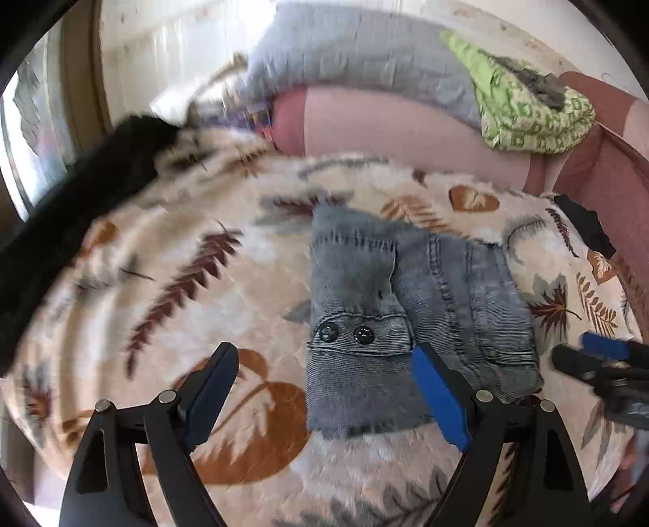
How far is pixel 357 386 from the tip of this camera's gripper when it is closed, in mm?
41

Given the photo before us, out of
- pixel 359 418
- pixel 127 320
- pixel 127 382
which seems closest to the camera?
pixel 359 418

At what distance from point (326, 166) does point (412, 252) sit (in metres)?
0.32

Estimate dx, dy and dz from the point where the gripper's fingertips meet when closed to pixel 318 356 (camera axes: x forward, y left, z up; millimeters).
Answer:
(24, 3, -16)

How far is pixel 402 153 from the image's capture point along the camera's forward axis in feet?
1.68

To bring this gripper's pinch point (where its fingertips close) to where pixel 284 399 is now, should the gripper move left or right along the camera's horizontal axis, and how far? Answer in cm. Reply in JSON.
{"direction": "left", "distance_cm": 2.9}

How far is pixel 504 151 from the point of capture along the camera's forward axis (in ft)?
1.45

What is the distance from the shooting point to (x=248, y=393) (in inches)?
6.85

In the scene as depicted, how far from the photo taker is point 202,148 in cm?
49.7

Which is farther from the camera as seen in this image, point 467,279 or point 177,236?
point 177,236

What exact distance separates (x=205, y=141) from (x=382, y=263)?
0.56m

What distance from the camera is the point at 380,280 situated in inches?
7.98

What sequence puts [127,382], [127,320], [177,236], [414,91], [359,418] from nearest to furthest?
[359,418] < [127,382] < [127,320] < [177,236] < [414,91]

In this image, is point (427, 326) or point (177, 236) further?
point (177, 236)

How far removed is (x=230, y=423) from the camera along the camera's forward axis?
15.5 centimetres

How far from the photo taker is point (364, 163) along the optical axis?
0.48 m

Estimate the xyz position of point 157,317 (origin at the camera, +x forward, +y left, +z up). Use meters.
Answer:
(0.214, 0.171, -0.040)

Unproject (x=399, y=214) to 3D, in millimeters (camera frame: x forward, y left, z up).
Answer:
(350, -113, 95)

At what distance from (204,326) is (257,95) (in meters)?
0.56

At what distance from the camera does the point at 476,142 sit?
45.1 centimetres

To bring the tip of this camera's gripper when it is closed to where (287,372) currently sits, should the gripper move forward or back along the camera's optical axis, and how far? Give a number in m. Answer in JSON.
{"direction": "forward", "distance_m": 0.058}

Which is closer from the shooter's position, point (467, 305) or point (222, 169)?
point (467, 305)

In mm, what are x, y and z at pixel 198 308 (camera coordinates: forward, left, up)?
(227, 126, -30)

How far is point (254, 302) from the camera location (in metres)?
0.24

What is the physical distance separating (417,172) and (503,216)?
0.21 m

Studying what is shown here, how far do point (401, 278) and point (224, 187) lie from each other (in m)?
0.34

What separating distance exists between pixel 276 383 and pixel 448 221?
32.8cm
